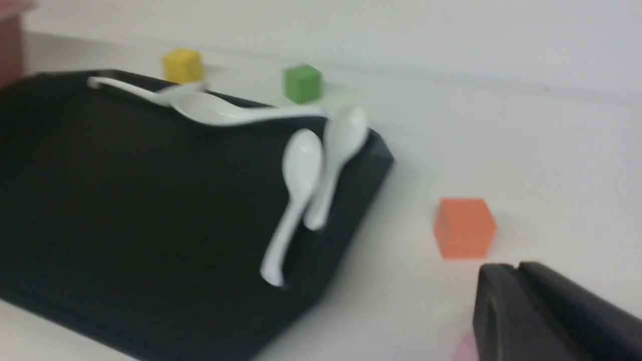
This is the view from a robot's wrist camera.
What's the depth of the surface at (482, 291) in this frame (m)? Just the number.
0.114
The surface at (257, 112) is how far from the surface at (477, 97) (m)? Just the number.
0.270
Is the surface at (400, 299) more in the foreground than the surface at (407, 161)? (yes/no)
Yes.
